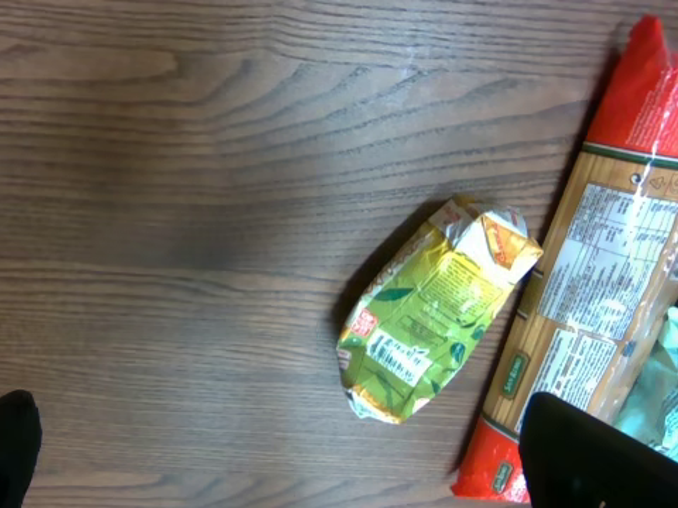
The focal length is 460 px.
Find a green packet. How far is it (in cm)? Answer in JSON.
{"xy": [437, 311], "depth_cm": 24.6}
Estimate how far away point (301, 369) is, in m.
0.311
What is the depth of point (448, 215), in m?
0.250
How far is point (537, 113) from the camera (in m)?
0.258
